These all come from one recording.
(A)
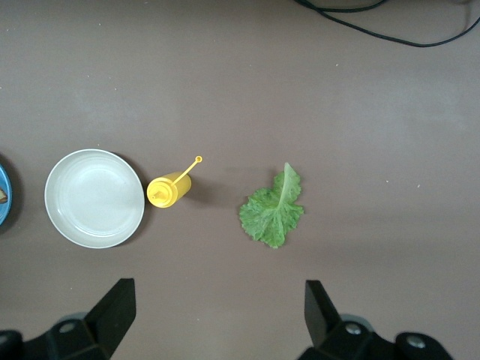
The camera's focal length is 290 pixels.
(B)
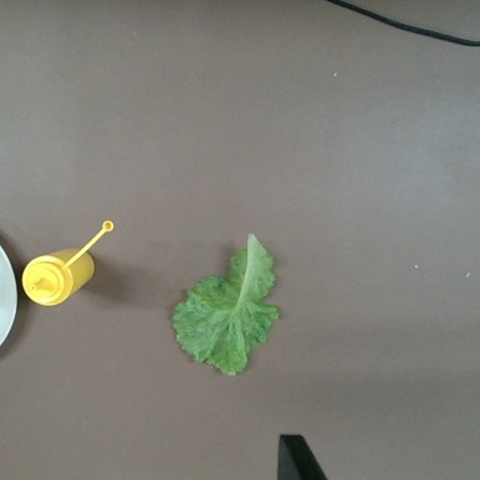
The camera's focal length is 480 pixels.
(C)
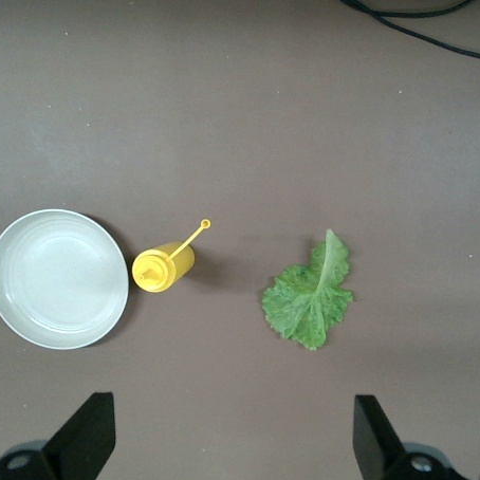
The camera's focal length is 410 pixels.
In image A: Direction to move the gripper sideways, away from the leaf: left.
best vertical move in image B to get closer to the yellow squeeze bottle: up
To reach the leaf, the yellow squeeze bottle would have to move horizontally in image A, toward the right.
